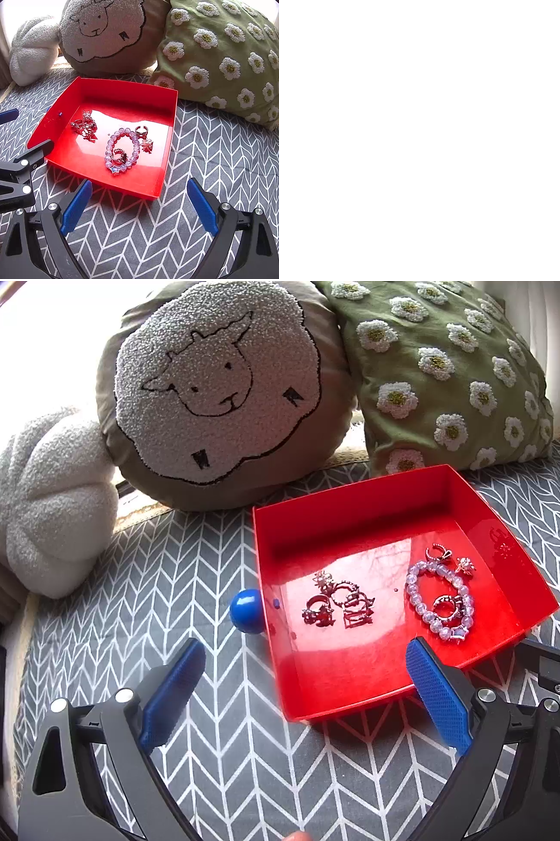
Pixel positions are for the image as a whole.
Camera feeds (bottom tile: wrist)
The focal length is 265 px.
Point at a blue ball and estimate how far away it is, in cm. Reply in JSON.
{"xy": [247, 611], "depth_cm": 18.4}
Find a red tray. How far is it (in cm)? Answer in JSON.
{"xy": [348, 496], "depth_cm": 23.7}
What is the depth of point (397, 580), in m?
0.22
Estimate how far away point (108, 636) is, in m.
0.25
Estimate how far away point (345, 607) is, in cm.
21.8
